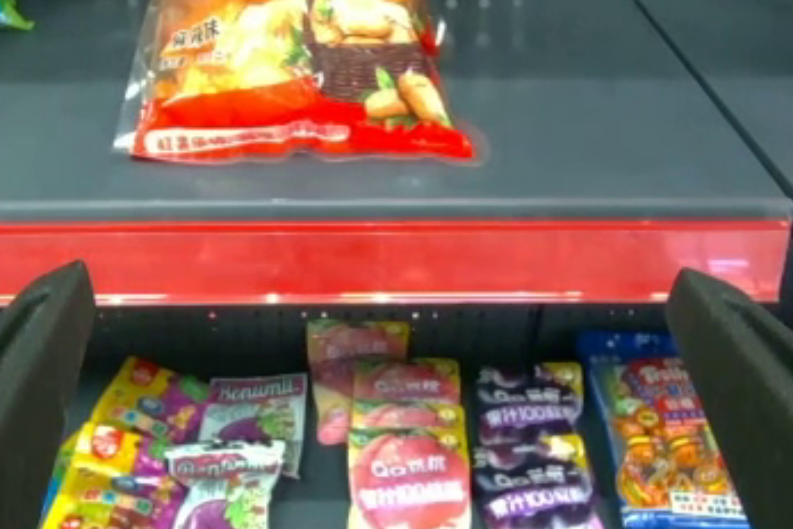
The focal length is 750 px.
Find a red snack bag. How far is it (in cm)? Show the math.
Position in the image: (295, 28)
Edge pixels: (142, 31), (434, 31)
Size in pixels = 434 - 142 = 292 px
Real size ~ 15.6 cm
Depth = focal length * real size / size in pixels = 750 * 15.6 / 292 = 40.1 cm
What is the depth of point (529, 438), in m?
0.744
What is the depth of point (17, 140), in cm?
40.4
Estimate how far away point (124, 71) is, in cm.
46.4
